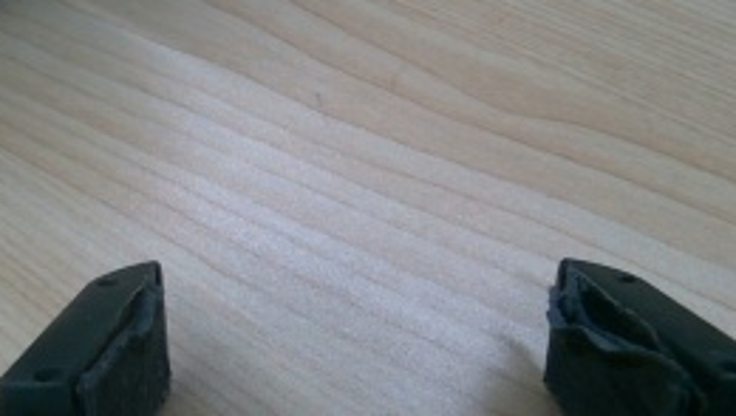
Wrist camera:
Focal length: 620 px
Depth estimate for point <106, 114>, please. [centimetres] No need to be exact. Tell me briefly. Answer: Point <106, 114> sits about 13 cm away.
Where along the depth axis is point <315, 188>, counting from the camera (centimetres)? No need to be exact. Tell me briefly. Answer: Looks like 13 cm.
How much distance separates the camera from point <295, 63> (centimetres)? No need to be exact. Tell me briefly. Answer: Approximately 15 cm.
How big is the depth gap between point <287, 244> and point <154, 335> (centimetres)? No need to be exact. Tell me briefly. Answer: Just about 4 cm.
What's the spatial distance between point <315, 188> and point <154, 335> (centimetres)? No need to be exact. Tell me briefly. Answer: I'd say 6 cm.
